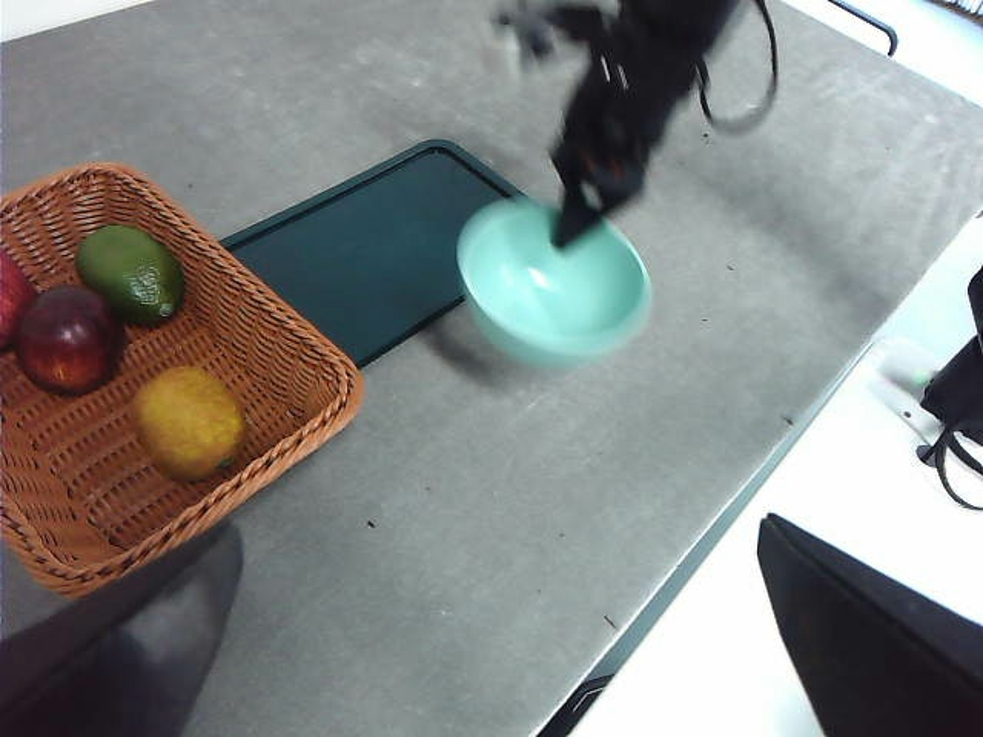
Input: To fix the centring error on the green fruit located at <120, 261>, should the camera be rotated left or right?
[A] left
[B] right
Output: A
Input: The green fruit located at <120, 261> would fall on which page of a book spread, left or right, if the image is printed mirrored?
[A] right
[B] left
Output: A
